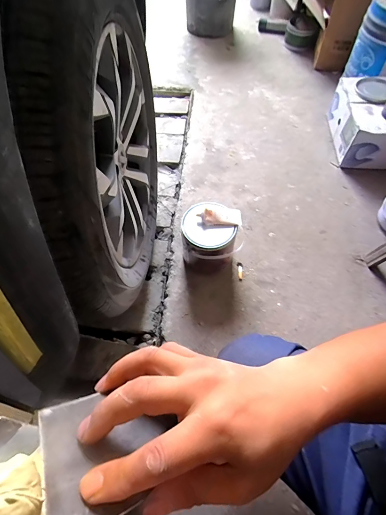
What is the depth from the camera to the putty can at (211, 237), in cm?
85.9
